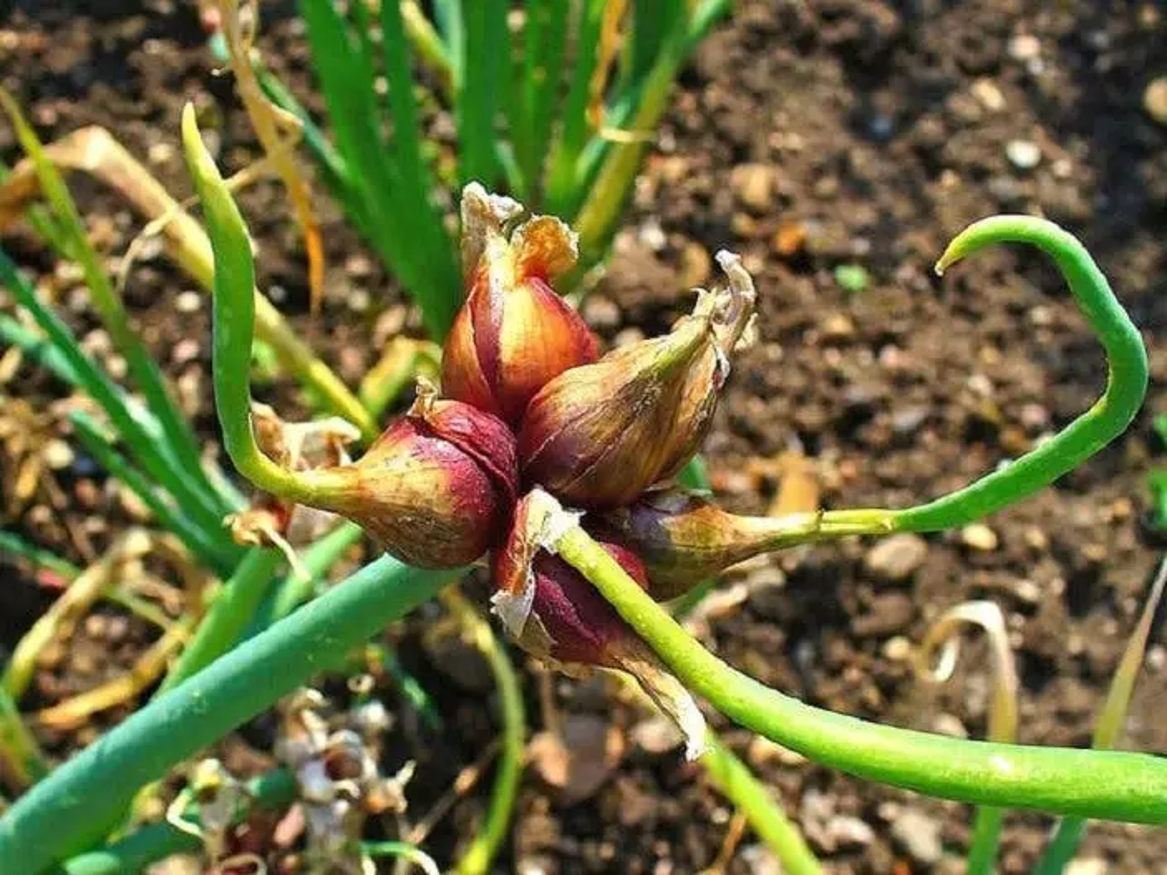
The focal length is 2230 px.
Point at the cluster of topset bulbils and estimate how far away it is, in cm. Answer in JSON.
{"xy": [552, 443], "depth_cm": 24.7}
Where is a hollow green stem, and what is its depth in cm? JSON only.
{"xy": [239, 330], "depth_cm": 21.4}
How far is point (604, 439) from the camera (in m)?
0.245
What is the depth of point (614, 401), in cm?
24.5
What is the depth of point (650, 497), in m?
0.254
